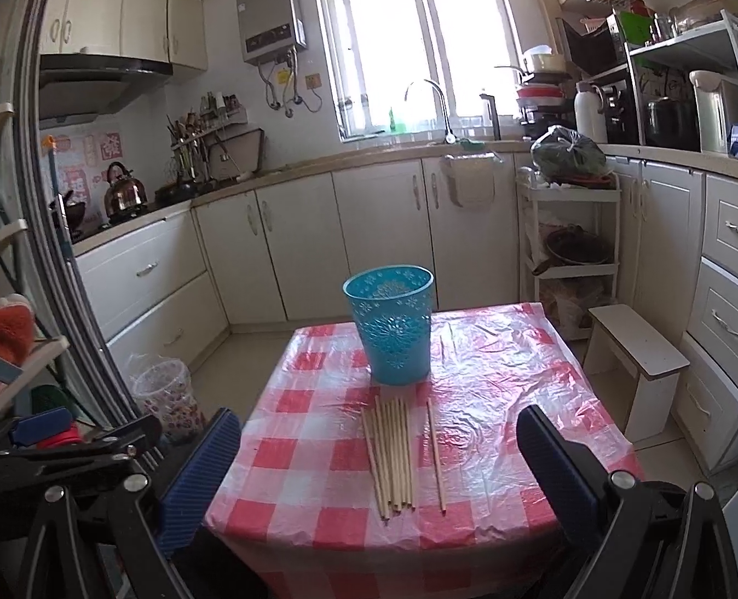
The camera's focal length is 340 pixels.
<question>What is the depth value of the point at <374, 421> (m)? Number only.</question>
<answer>0.452</answer>
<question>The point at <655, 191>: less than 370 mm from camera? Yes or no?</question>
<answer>no</answer>
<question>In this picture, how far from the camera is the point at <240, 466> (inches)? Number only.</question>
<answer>15.3</answer>
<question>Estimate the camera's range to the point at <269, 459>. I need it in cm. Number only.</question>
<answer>40.3</answer>
